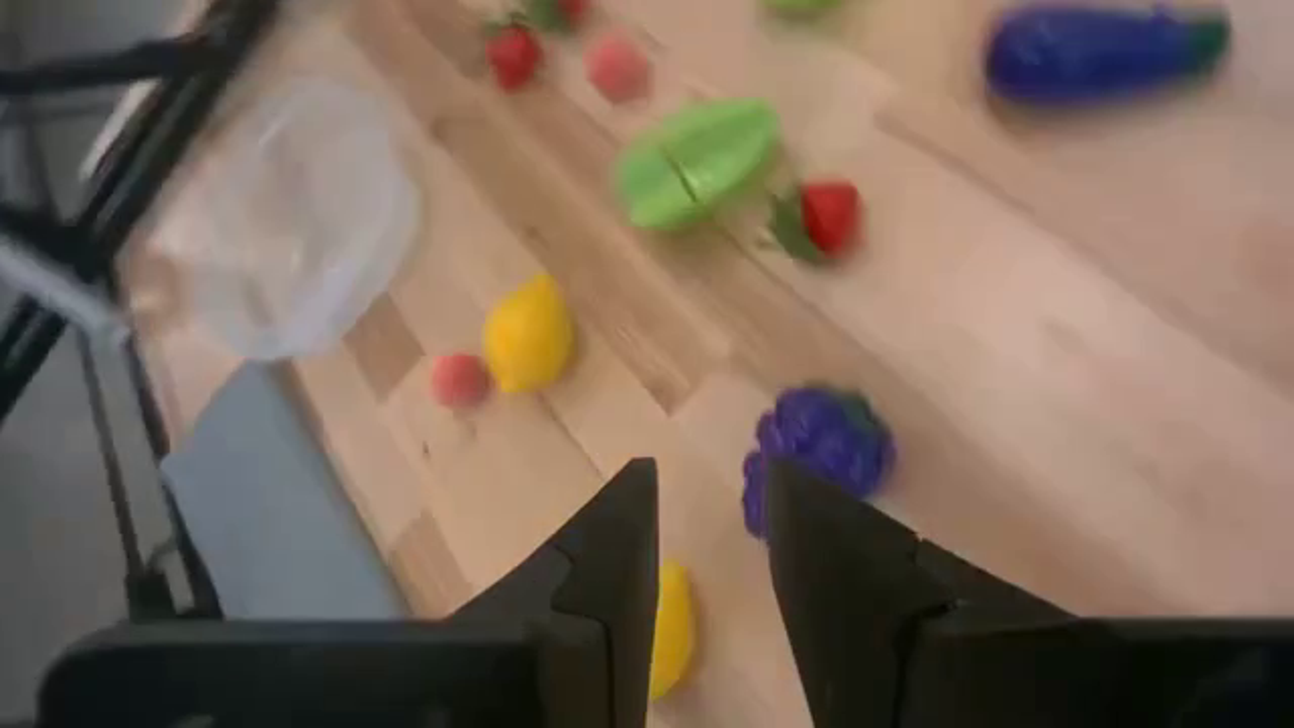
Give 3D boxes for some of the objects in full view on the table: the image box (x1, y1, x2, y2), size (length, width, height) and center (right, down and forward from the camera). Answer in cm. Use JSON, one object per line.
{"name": "red toy strawberry", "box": [770, 180, 861, 263], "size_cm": [3.4, 2.7, 3.2], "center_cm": [7.1, -5.4, 26.9]}
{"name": "green toy fruit", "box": [615, 99, 778, 231], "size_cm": [7.3, 4.4, 3.8], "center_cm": [2.7, -8.5, 29.7]}
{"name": "yellow toy lemon", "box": [483, 273, 574, 392], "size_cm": [5.7, 3.3, 3.8], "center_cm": [-5.0, -1.3, 32.2]}
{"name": "small pink ball", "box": [584, 32, 651, 103], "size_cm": [2.6, 2.5, 2.2], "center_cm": [-1.5, -15.5, 34.8]}

